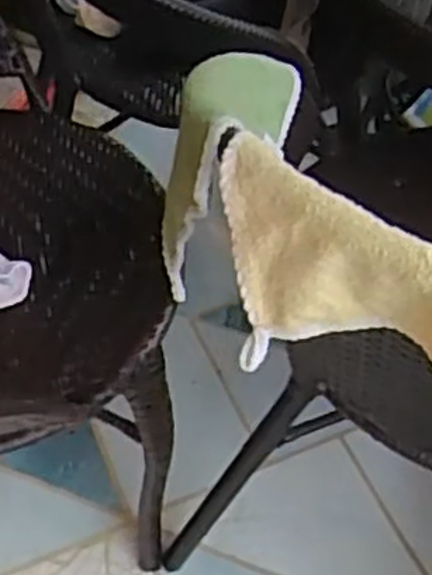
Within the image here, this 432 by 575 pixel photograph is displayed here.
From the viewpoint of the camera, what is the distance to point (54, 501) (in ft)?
3.903

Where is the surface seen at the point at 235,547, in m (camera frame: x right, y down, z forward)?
(0.024, 0.333, 1.177)

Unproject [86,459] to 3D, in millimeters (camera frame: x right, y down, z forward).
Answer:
(-178, 233, 1232)

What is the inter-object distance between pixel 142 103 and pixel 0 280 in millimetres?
345

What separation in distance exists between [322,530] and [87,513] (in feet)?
1.014

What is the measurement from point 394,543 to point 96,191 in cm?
60.8

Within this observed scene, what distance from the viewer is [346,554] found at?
3.891 ft

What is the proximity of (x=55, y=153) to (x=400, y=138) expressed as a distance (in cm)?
43.6

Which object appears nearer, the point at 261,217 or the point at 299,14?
the point at 261,217

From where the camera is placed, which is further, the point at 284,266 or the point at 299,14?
the point at 299,14

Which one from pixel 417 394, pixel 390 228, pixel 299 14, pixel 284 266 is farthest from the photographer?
pixel 299 14

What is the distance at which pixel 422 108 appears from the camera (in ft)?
4.408

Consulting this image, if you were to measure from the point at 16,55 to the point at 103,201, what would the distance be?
204 mm

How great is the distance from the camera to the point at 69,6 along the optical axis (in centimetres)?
118.0

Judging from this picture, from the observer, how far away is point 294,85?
910mm

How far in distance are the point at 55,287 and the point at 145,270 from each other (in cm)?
9.4

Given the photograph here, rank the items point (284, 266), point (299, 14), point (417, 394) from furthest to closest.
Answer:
1. point (299, 14)
2. point (417, 394)
3. point (284, 266)

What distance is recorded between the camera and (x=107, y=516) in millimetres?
1180

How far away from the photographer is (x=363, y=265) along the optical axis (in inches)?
20.94

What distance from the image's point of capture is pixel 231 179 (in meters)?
0.592

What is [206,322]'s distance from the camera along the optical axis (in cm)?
137.6

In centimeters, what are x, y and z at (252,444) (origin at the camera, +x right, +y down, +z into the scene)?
(3.8, 16.8, 97.6)
